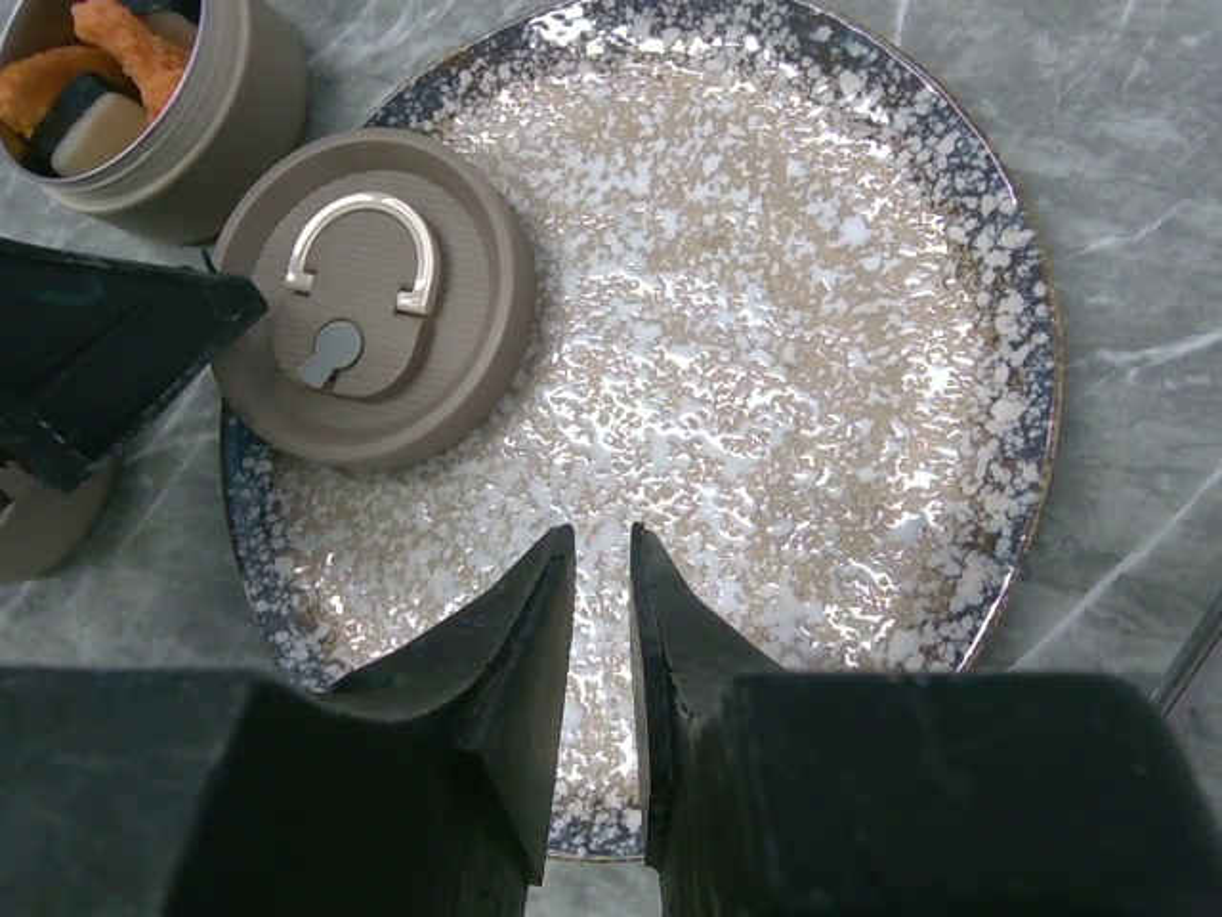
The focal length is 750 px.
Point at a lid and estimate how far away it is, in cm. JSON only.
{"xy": [384, 253], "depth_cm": 25.0}
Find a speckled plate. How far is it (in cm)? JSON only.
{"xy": [791, 362], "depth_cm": 22.6}
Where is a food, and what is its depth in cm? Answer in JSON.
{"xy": [155, 62], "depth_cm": 27.9}
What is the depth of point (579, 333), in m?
0.25
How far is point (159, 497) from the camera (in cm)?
30.8
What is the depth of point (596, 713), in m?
0.23
